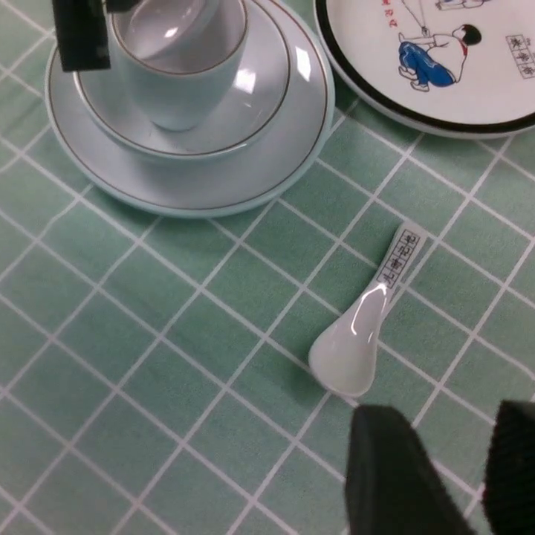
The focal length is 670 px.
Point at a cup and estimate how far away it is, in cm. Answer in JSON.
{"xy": [178, 82], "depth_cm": 35.4}
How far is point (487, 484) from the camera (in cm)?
11.4
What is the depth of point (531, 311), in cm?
41.1
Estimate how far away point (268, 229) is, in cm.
41.8
